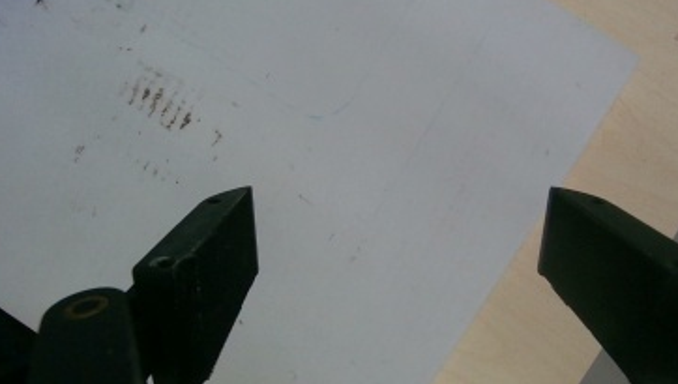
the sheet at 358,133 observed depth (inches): 14
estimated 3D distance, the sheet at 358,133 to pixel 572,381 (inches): 12
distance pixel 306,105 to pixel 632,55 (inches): 12
